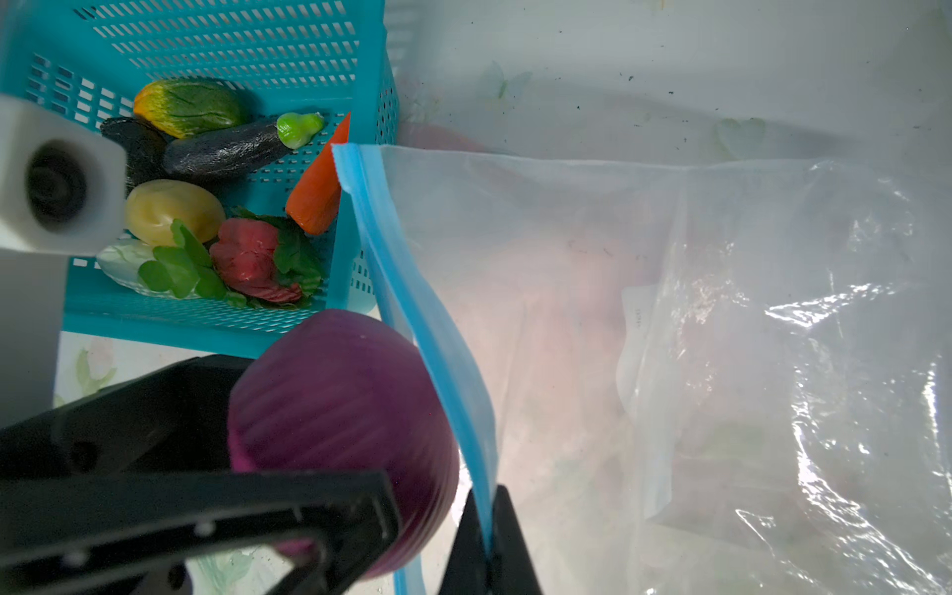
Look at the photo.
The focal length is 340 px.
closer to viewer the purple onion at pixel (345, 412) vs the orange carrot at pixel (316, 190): The purple onion.
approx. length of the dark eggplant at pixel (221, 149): 14 centimetres.
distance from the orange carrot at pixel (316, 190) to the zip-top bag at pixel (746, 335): 34 centimetres.
